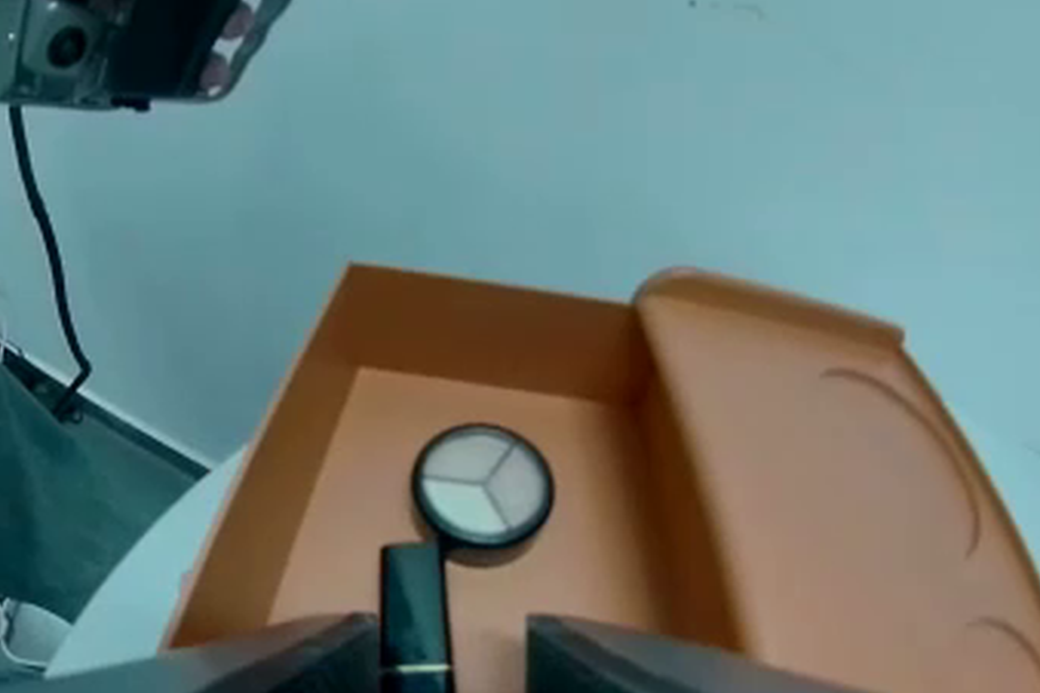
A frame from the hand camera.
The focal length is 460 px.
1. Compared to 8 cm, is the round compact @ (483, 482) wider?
No
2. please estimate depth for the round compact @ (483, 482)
Somewhere near 157 mm.
